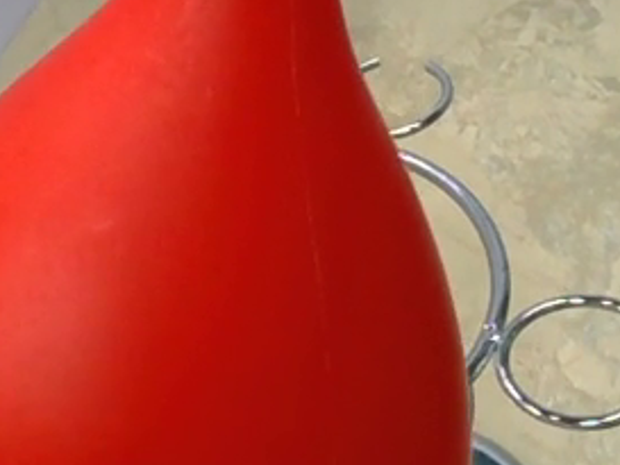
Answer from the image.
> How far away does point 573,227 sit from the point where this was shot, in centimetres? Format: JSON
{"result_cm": 62.0}
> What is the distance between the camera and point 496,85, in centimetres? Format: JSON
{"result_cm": 71.8}
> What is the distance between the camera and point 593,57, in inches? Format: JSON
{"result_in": 28.0}
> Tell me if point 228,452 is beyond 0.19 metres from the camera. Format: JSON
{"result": false}
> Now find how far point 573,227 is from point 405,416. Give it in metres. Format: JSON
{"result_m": 0.552}
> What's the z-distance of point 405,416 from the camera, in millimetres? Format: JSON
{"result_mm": 88}
